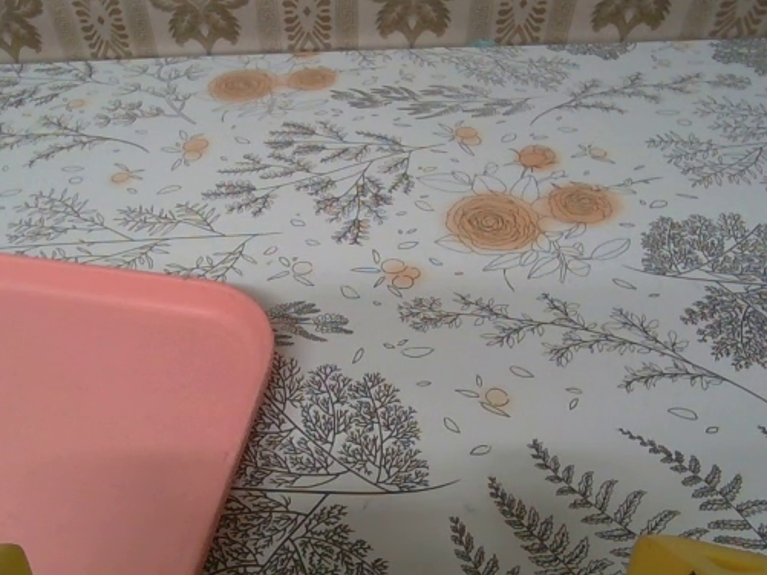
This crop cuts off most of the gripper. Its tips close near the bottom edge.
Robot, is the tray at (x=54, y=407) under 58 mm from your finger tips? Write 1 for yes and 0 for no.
0
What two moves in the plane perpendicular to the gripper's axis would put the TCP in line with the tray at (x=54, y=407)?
left 91 mm and down 34 mm
